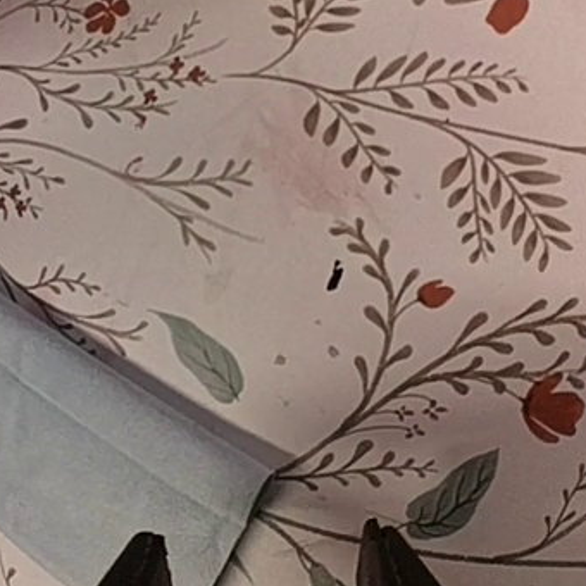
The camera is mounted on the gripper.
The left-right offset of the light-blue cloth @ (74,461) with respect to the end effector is 4.6cm left.
